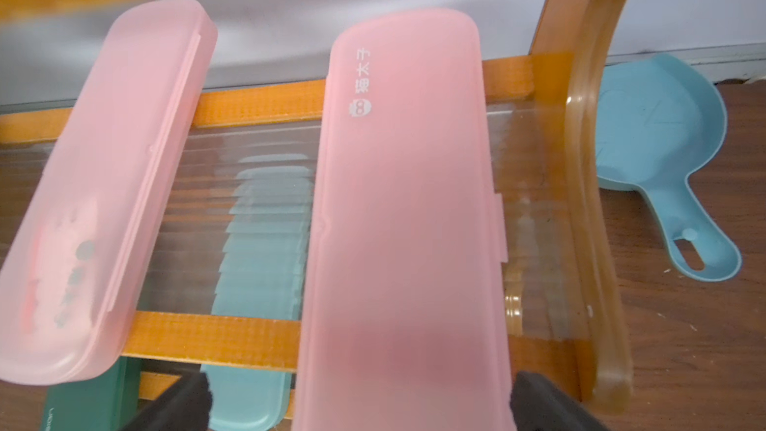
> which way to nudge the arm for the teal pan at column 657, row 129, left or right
right
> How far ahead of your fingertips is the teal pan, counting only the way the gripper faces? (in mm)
219
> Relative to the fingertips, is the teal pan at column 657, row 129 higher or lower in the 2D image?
higher
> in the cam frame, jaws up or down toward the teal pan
up
